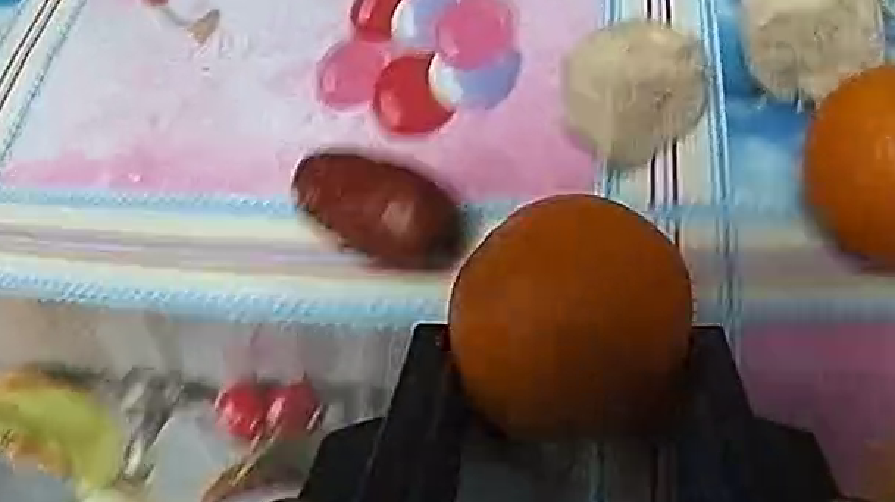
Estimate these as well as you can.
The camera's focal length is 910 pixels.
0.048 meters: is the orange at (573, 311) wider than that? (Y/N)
N
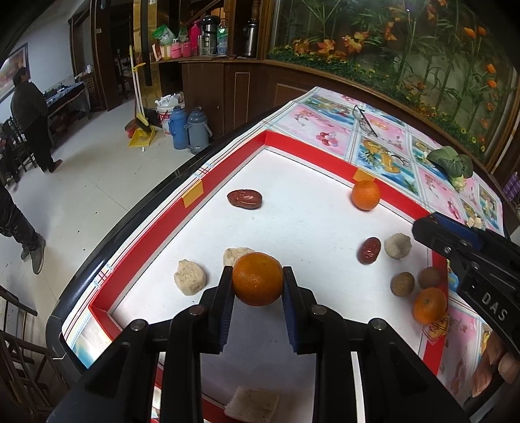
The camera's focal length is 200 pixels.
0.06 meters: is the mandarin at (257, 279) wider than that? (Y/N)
N
